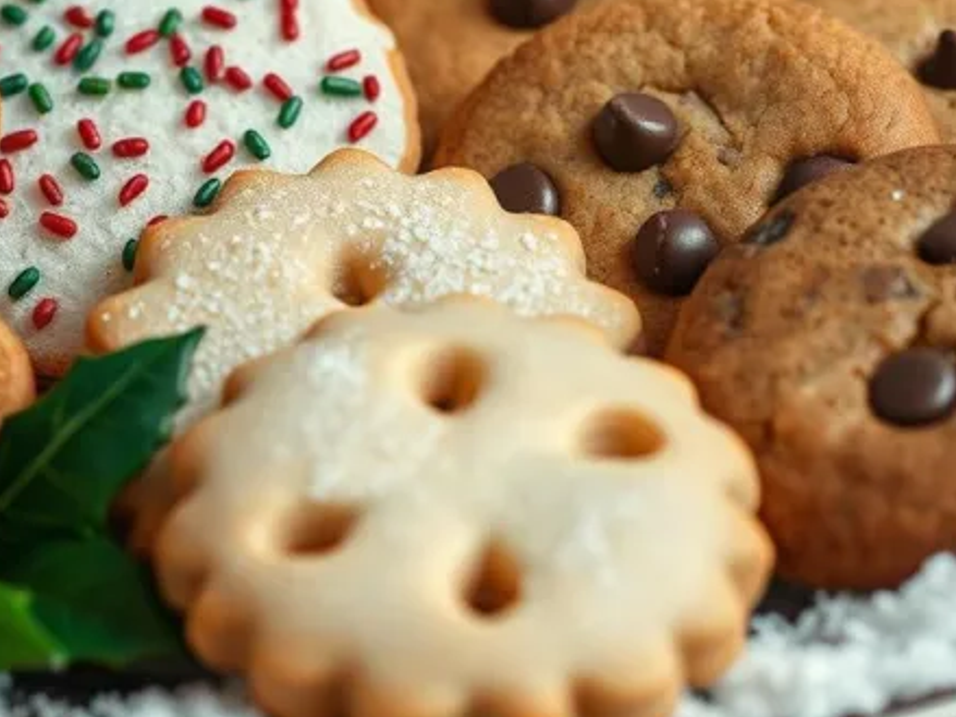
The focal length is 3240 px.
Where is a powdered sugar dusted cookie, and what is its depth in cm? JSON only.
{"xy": [462, 535], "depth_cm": 38.6}
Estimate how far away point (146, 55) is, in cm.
48.4
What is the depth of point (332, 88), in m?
0.478
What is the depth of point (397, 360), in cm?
40.9
